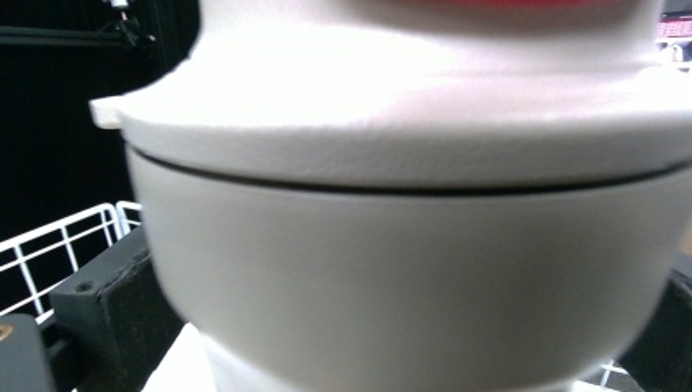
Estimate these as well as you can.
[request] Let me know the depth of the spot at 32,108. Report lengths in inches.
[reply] 33.7 in from the camera.
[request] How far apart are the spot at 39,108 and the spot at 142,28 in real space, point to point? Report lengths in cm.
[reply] Roughly 33.0 cm in a straight line.
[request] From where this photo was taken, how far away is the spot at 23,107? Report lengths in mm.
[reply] Roughly 844 mm from the viewpoint.
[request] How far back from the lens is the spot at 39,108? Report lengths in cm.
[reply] The camera is 86.9 cm from the spot at 39,108.
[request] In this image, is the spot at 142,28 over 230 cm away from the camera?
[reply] no
